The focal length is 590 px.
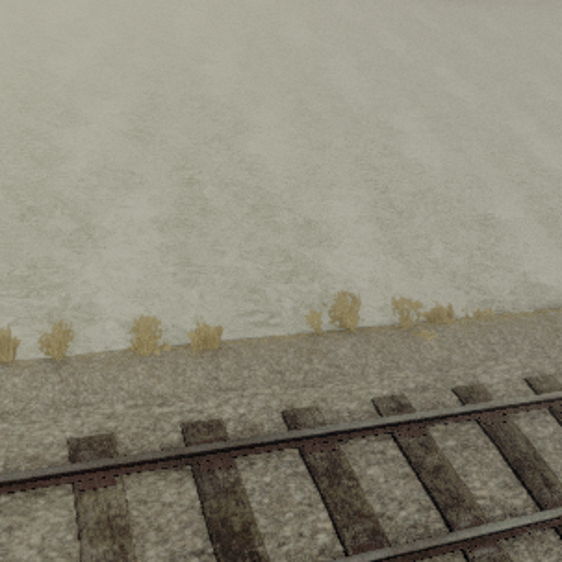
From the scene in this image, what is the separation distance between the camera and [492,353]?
1090 cm

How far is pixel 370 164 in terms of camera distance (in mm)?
17074

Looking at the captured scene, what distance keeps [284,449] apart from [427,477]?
6.03 ft

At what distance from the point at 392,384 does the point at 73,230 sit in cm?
667

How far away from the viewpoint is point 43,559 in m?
6.24

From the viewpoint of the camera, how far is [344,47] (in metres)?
25.3

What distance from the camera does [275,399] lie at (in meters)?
8.64

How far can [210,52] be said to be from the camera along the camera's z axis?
2134cm

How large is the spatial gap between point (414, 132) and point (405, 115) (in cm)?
128

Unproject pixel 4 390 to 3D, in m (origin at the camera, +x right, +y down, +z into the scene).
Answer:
(-3.63, 1.41, 7.64)

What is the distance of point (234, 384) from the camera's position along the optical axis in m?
8.80

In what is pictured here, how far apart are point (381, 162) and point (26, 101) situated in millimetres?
10235

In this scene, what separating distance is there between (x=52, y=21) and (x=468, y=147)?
1559 cm

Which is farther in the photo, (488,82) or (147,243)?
(488,82)

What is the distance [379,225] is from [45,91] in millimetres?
10086

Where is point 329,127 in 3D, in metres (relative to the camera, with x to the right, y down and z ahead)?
(1.47, -4.88, 18.41)

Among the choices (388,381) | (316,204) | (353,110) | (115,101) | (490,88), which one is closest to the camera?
(388,381)

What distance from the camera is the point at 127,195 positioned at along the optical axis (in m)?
13.0

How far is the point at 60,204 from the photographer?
12131 mm

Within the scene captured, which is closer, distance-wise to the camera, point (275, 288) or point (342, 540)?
point (342, 540)

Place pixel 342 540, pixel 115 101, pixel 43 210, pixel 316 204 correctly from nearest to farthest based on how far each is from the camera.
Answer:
pixel 342 540 → pixel 43 210 → pixel 316 204 → pixel 115 101

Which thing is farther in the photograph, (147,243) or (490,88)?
(490,88)
